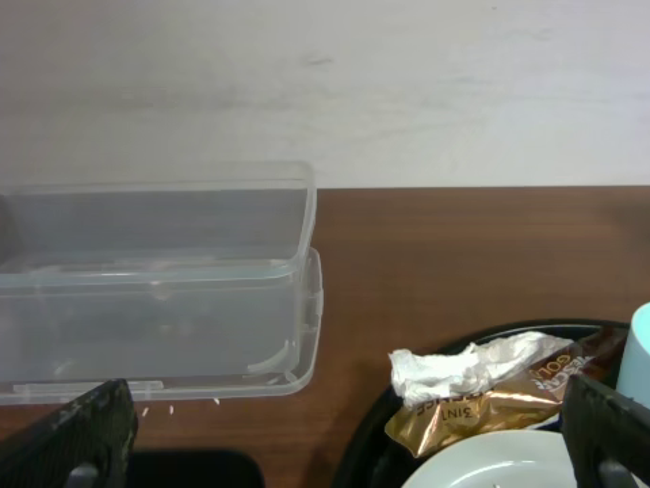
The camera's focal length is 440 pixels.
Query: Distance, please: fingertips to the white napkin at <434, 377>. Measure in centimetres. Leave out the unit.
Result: 19.3
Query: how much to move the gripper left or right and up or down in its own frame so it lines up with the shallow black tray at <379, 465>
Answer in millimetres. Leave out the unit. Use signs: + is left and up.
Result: -17, -153
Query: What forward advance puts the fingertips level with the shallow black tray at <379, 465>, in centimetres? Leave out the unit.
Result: 10.0
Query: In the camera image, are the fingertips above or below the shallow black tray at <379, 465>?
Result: above
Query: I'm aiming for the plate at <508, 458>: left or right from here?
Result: right
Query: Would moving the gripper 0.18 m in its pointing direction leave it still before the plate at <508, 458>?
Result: no
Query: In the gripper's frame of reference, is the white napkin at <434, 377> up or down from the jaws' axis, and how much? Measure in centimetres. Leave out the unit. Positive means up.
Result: -12.3
